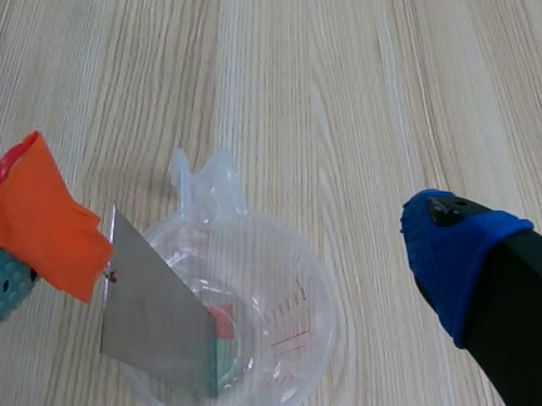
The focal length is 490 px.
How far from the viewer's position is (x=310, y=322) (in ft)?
0.734

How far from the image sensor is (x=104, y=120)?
32.2 centimetres

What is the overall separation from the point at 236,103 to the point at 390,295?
0.170 m

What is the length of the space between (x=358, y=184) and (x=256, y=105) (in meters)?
0.093

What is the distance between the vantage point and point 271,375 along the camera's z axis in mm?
273

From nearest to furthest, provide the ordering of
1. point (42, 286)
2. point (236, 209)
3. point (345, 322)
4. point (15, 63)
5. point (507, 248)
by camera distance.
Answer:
point (507, 248) → point (236, 209) → point (42, 286) → point (345, 322) → point (15, 63)

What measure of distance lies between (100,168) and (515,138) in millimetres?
329

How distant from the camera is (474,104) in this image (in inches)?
16.31

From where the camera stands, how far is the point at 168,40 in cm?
36.4

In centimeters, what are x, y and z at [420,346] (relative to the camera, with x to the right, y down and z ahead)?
(9.4, 9.0, 30.7)

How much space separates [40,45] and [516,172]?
370mm

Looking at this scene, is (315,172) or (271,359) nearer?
(271,359)

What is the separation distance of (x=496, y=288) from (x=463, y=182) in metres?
0.305

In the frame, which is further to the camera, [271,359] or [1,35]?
[1,35]

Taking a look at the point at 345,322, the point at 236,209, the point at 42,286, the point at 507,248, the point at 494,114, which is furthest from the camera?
the point at 494,114

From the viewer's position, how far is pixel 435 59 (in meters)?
0.427

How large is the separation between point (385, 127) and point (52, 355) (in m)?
0.274

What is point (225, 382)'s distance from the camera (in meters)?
0.269

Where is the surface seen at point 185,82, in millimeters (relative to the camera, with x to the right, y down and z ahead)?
(-62, -87, 351)

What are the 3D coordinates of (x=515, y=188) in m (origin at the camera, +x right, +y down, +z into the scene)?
(0.192, -0.011, 0.384)

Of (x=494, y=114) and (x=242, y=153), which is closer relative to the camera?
(x=242, y=153)

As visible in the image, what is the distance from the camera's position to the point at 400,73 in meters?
0.409

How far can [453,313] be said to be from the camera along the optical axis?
0.102 m
